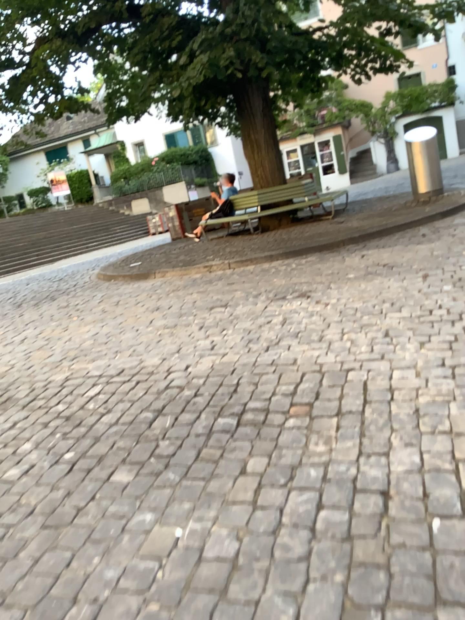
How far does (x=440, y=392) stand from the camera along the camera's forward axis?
98.7 inches

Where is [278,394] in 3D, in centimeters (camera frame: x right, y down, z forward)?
(27, 52, 286)

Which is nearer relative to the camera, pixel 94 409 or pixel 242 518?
pixel 242 518

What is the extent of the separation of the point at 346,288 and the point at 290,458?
8.82 feet

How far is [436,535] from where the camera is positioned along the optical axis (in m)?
1.65

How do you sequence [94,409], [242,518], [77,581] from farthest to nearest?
1. [94,409]
2. [242,518]
3. [77,581]

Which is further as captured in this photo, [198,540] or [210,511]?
[210,511]

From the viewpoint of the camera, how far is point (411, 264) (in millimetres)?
4945

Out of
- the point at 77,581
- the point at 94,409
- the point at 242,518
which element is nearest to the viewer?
the point at 77,581

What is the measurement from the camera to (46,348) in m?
4.73

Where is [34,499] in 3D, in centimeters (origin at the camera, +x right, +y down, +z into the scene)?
(-89, 88, 229)

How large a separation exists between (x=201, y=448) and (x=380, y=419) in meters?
0.87

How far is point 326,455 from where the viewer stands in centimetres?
219

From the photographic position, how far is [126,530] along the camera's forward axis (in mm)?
1942

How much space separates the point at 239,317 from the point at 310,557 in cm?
286

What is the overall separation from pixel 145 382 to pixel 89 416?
18.7 inches

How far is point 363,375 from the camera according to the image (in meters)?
2.89

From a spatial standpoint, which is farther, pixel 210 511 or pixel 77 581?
pixel 210 511

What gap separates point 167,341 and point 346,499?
251cm

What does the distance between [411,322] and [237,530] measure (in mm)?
2198

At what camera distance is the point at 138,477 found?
2.29 meters

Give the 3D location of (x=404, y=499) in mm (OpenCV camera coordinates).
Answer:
(627, 709, 1837)

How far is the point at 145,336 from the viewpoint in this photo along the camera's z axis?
4441 millimetres
